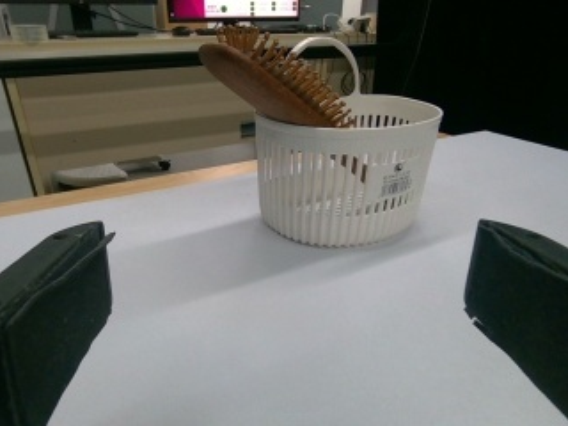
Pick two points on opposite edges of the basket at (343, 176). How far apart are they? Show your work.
Physical span ≈ 14.0 cm
Edges: (255, 125), (426, 168)
Span in the image = √((426 − 255)² + (168 − 125)²) = 176 px
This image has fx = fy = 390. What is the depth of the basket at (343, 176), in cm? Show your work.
Distance = focal length × physical span ÷ span in the image = 390 × 14.0 ÷ 176 = 31.0 cm
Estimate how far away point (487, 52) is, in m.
1.361
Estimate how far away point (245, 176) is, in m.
0.465
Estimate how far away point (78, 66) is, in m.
0.980
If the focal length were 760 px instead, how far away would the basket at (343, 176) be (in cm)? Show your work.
Distance = focal length × physical span ÷ span in the image = 760 × 14.0 ÷ 176 = 60.5 cm
